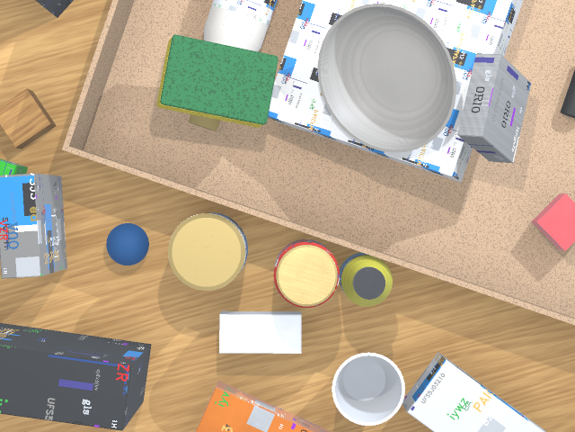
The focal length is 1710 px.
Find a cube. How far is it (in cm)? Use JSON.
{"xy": [24, 119], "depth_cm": 170.0}
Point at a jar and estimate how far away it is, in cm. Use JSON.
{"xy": [306, 274], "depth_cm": 159.7}
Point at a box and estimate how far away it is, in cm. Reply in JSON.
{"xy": [31, 225], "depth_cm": 155.8}
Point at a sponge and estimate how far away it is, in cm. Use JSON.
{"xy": [216, 81], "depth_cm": 164.7}
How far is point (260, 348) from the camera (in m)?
1.69
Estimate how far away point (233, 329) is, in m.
1.69
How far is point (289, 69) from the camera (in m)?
1.68
